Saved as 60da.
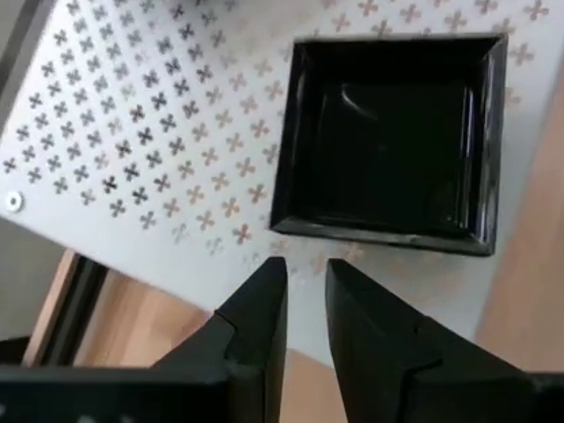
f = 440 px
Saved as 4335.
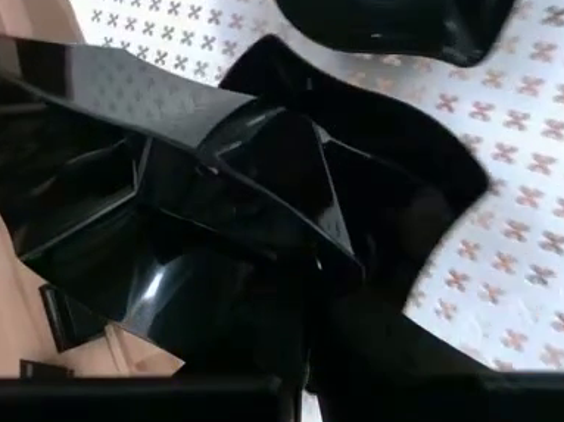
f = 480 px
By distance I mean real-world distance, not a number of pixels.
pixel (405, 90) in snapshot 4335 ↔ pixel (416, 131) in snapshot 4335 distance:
4.2 centimetres
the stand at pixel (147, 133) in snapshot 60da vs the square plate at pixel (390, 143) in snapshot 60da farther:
the stand
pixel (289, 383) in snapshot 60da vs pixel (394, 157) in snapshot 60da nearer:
pixel (394, 157) in snapshot 60da
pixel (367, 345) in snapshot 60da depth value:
7.6 centimetres
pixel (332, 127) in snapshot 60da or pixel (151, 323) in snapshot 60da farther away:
pixel (151, 323) in snapshot 60da
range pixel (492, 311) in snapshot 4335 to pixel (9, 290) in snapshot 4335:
45.5 centimetres
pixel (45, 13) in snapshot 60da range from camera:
154.8 centimetres
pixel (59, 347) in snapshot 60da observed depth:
31.8 centimetres
